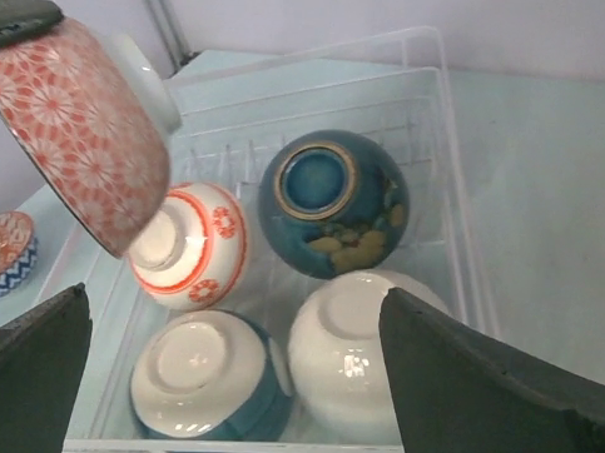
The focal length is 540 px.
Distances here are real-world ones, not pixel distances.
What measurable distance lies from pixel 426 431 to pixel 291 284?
370 mm

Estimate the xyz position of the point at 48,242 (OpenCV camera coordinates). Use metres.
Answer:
(-0.307, 0.019, 0.620)

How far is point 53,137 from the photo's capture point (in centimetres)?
18.4

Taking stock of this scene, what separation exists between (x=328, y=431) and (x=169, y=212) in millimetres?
200

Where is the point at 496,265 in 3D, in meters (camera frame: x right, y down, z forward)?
(0.153, 0.032, 0.452)

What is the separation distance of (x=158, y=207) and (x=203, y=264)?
0.652 ft

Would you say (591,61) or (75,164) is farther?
(591,61)

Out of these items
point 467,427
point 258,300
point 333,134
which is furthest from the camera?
point 258,300

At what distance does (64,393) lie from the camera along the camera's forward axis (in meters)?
0.121

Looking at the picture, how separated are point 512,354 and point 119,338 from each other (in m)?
0.443

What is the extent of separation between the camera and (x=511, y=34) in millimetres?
585

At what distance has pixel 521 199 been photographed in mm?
496

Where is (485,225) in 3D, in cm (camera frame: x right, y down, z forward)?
(15.5, 0.0, 48.5)

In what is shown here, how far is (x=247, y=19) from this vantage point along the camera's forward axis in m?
0.762

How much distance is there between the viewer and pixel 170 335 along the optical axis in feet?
1.183

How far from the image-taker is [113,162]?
197mm

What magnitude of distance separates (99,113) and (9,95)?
0.103ft

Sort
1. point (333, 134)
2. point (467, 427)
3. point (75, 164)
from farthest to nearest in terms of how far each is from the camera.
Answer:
point (333, 134), point (75, 164), point (467, 427)

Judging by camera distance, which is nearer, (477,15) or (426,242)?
(426,242)

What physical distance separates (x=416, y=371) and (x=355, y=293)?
8.96 inches

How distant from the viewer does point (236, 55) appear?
0.819m

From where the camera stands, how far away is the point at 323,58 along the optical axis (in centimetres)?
73.7

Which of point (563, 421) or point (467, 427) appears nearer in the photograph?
point (563, 421)
